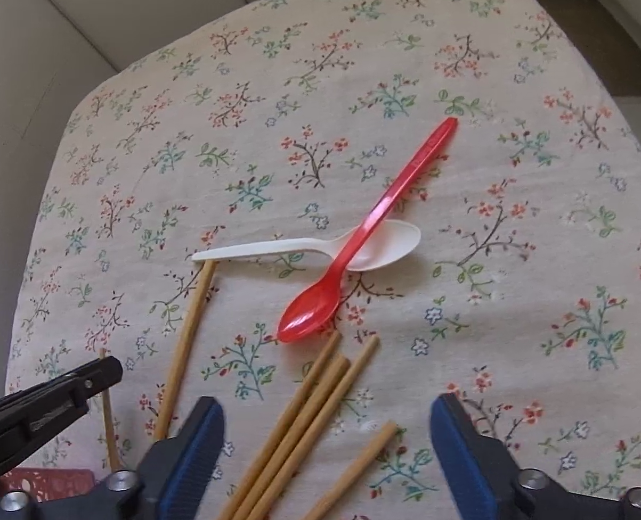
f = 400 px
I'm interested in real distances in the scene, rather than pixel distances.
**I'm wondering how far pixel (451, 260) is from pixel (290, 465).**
139 millimeters

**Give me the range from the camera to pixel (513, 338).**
179 millimeters

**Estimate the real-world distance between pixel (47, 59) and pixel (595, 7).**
1207 millimeters

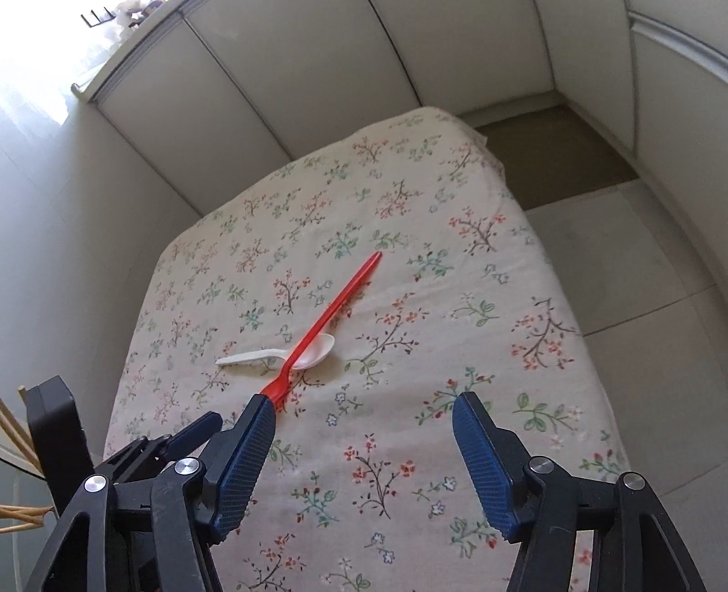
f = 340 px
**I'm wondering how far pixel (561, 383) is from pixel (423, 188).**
230 millimeters

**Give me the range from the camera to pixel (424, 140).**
365 millimeters

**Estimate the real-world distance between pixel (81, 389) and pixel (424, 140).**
769 millimeters

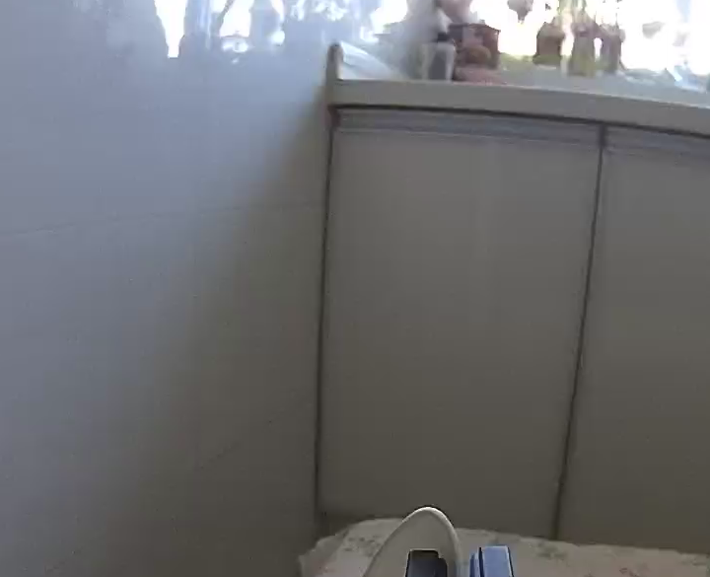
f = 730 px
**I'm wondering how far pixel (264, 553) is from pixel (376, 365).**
314 millimeters

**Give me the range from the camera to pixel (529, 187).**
960 millimeters

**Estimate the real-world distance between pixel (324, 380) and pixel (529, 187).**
411 millimeters

